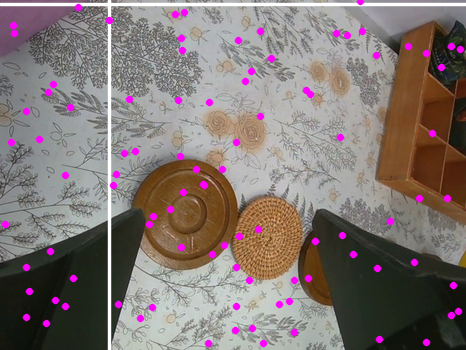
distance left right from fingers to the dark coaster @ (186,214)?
Left: 4.5 centimeters
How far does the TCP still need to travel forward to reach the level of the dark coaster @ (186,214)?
7.4 centimeters
